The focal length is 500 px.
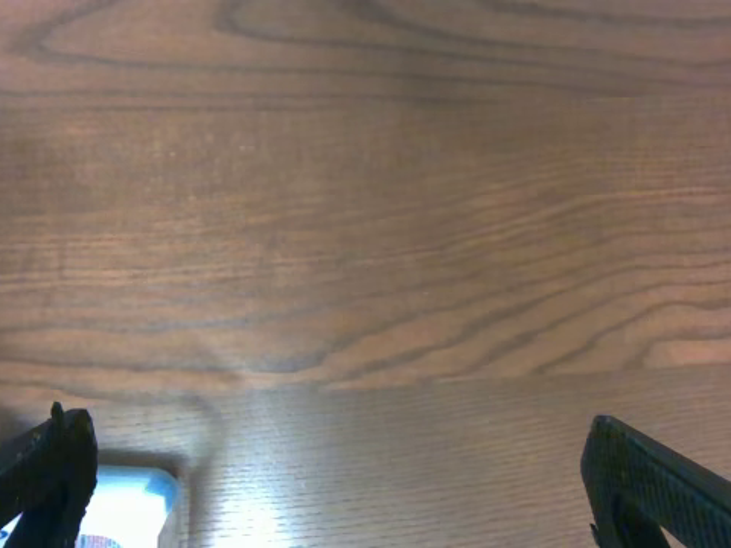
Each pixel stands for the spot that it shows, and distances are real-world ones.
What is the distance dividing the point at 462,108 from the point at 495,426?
22.0cm

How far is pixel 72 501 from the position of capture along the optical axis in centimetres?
8.5

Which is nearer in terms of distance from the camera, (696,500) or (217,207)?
(696,500)

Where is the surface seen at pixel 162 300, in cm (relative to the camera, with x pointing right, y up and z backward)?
(-13.6, -1.8, -32.2)

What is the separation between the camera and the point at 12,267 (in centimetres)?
31.4

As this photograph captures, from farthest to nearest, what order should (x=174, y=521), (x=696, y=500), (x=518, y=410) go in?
(x=518, y=410) → (x=174, y=521) → (x=696, y=500)

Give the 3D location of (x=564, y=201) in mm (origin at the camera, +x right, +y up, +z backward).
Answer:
(138, 50, -351)

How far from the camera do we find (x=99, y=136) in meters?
0.323

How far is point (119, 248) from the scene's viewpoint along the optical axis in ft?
1.053

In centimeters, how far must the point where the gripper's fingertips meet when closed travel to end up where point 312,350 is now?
23.8

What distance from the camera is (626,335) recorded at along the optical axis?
35.1cm

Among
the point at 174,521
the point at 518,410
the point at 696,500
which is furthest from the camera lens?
the point at 518,410

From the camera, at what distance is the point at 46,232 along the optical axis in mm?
317

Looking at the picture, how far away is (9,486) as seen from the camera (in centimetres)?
6.9

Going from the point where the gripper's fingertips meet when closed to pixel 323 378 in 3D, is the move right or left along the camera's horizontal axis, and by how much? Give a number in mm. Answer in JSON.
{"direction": "left", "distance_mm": 23}

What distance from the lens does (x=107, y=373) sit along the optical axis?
31.6 cm

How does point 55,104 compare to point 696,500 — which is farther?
point 55,104

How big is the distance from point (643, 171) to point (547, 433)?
0.196 metres

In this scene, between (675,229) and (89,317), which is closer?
(89,317)

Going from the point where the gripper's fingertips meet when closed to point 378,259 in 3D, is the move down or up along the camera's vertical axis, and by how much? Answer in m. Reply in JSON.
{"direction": "up", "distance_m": 0.044}

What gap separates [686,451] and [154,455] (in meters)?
0.361

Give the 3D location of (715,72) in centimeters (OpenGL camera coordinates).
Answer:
(25.2, 14.6, -36.7)

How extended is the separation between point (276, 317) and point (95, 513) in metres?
0.158

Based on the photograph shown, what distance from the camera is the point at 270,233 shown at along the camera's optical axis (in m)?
0.331

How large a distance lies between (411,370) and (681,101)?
27.3 cm

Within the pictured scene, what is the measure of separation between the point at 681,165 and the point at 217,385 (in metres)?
0.359

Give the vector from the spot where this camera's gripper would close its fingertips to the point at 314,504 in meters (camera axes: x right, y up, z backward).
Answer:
(-0.029, -0.118, -0.230)
